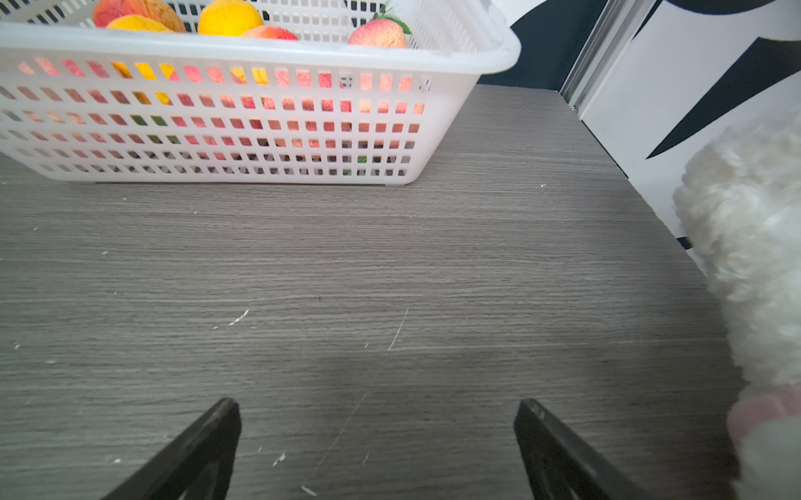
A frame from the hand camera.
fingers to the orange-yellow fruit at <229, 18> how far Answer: My estimate: 10.3 inches.
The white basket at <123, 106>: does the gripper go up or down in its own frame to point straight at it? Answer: Go up.
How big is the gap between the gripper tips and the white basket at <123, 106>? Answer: My estimate: 8.0 inches.
